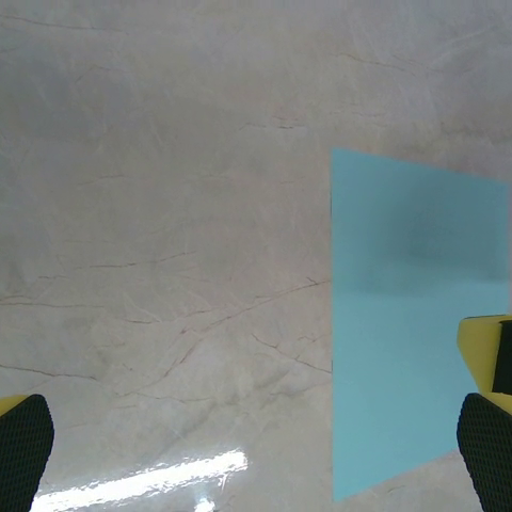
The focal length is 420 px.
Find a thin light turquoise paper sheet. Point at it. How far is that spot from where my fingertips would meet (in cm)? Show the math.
Where the fingertips would meet: at (253, 415), depth ≈ 9.3 cm
Thin light turquoise paper sheet: at (420, 232), depth ≈ 26.5 cm
Ahead = object depth - fingertip depth = 26.5 - 9.3 = 17.2 cm
Right of the fingertips ≈ 10.8 cm
Down from the fingertips ≈ -5.1 cm
Distance = √(ahead² + right² + down²) = √(17.2² + 10.8² + (-5.1)²) = 20.9 cm
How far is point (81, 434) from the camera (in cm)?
15.3
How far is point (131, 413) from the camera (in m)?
0.163
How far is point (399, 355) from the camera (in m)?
0.252
